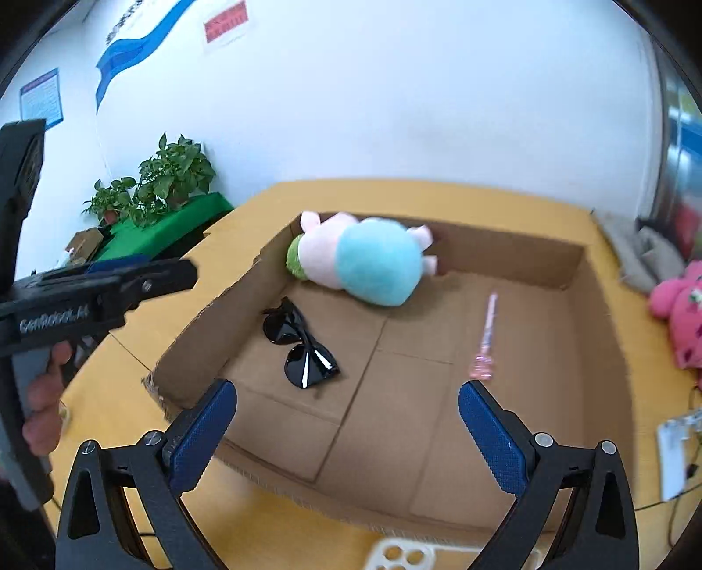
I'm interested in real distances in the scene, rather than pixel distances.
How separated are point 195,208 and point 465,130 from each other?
108.9 cm

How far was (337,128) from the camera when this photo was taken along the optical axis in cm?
74.2

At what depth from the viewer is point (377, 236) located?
0.31 metres

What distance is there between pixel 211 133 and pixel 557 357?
1.32m

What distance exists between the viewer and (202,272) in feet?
1.67

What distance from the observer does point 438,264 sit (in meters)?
0.34

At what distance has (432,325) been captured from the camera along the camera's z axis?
32.0 cm

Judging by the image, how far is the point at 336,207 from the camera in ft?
2.17

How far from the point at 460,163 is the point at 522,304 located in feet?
1.84

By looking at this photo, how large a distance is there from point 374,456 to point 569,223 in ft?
2.29

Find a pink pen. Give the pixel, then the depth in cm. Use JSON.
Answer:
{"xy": [485, 338], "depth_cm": 27.9}

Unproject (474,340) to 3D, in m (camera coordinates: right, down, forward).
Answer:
(0.150, 0.046, 0.292)

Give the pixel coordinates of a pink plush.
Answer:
(685, 315)

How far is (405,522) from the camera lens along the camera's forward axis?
0.15 metres

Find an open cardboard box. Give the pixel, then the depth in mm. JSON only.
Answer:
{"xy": [517, 254], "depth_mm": 327}

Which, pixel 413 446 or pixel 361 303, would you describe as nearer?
pixel 413 446

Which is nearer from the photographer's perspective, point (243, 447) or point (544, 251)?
point (243, 447)

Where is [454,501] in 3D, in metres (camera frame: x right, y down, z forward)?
(0.091, 0.170, 0.170)

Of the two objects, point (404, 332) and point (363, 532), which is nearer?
point (363, 532)

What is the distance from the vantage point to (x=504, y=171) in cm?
63.0
